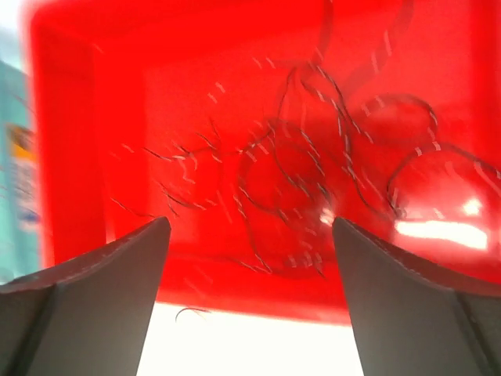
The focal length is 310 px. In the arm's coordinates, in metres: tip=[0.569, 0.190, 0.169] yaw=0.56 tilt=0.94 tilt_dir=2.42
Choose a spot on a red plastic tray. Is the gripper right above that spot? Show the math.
Red plastic tray: pixel (251, 121)
Spot straight below the gripper: (309, 208)
Gap right in the image ≈ -0.056 m
Gap up in the image ≈ 0.085 m
Image right, in the arm's axes = (cos(yaw), sin(yaw)) = (cos(0.56), sin(0.56)) = (0.847, 0.531)
Image up, in the arm's axes = (-sin(yaw), cos(yaw)) = (-0.531, 0.847)
Move = gap right * image right + gap up * image up = -0.056 * (0.847, 0.531) + 0.085 * (-0.531, 0.847) = (-0.093, 0.042) m
Goal = tip + move = (0.569, 0.190) + (-0.093, 0.042) = (0.476, 0.232) m
Length of the move = sqrt((-0.093)^2 + 0.042^2) = 0.102 m
Lined up (within 0.02 m)? 0.102 >= 0.02, so no
